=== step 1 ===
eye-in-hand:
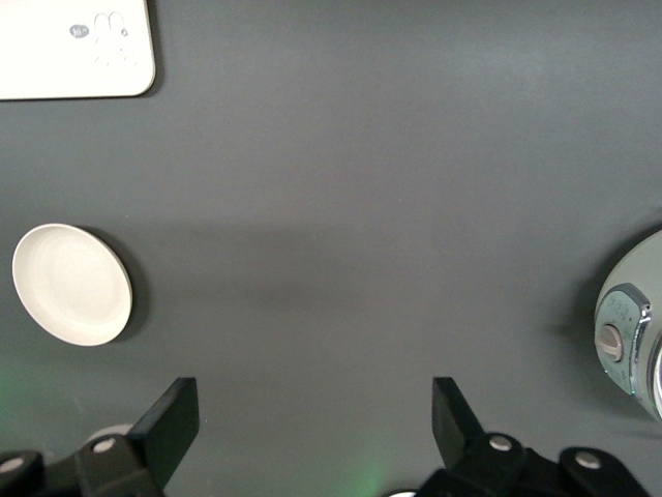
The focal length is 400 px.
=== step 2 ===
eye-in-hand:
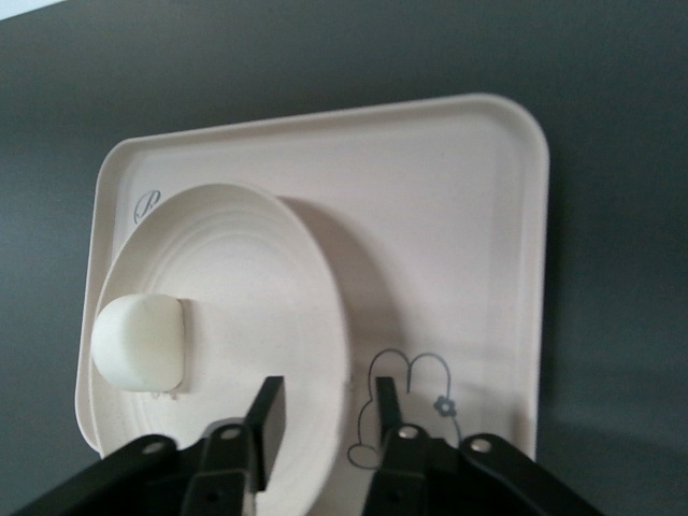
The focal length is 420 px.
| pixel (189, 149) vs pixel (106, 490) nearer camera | pixel (106, 490) |
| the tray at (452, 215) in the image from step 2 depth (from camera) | 7.7 inches |
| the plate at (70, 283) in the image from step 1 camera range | 24.7 inches |
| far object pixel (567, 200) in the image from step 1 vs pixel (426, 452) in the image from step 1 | pixel (426, 452) in the image from step 1 |
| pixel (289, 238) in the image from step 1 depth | 21.6 inches |
